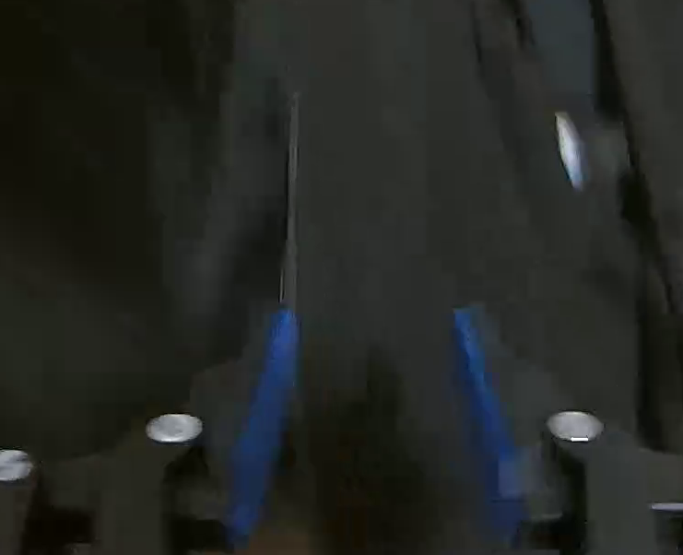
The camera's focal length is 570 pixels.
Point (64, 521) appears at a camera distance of 7.2 centimeters.
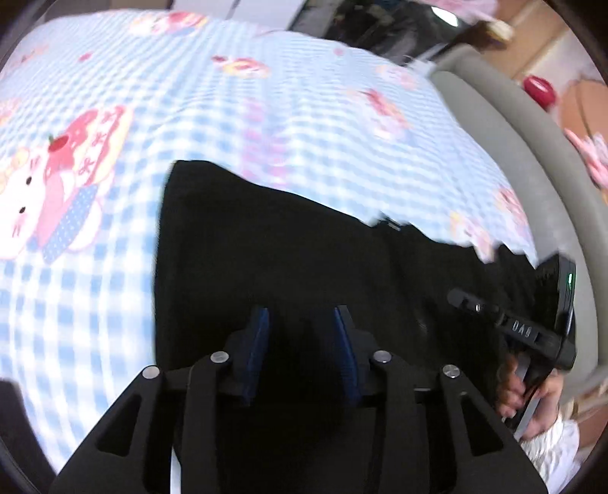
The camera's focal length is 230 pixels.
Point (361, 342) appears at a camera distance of 8.8 centimeters.
